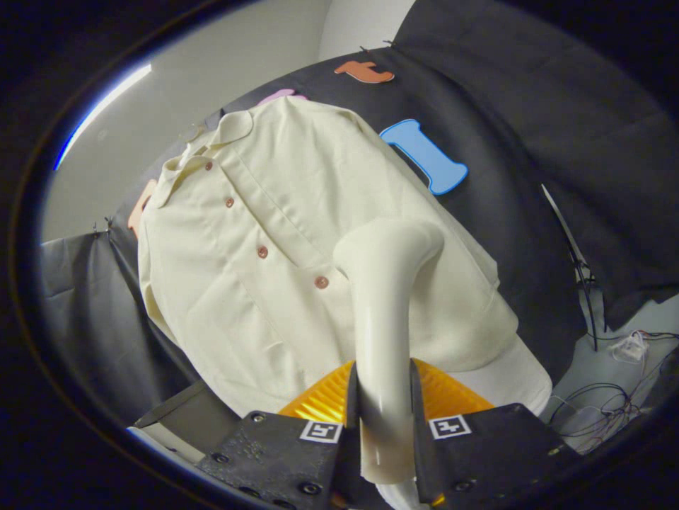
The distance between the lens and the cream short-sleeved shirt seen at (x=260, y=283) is 24 cm.
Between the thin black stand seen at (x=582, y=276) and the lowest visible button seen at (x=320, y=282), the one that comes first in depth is the lowest visible button.
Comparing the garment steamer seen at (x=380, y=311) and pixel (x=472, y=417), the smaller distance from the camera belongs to pixel (x=472, y=417).
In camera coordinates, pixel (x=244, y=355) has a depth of 23 cm.
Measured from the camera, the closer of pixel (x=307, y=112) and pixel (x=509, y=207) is pixel (x=307, y=112).
